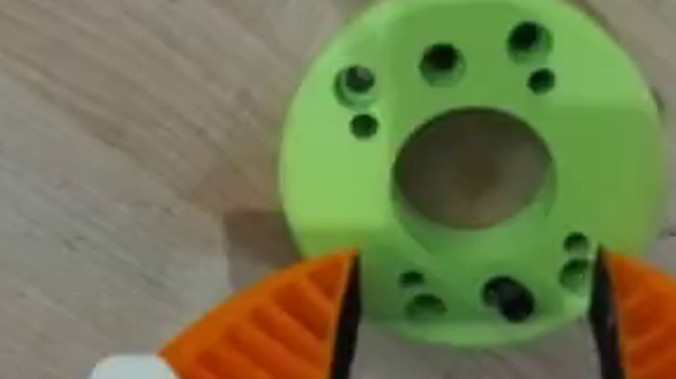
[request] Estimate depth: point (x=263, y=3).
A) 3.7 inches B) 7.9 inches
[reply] B) 7.9 inches
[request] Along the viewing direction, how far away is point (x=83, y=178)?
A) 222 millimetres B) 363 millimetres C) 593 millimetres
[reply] A) 222 millimetres
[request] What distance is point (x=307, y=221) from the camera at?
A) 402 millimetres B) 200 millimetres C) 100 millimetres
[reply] B) 200 millimetres
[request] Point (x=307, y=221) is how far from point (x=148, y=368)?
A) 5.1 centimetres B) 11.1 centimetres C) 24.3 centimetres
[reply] A) 5.1 centimetres
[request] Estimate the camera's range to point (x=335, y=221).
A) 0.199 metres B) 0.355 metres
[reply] A) 0.199 metres
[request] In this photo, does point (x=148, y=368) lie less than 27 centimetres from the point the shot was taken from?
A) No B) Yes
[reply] B) Yes
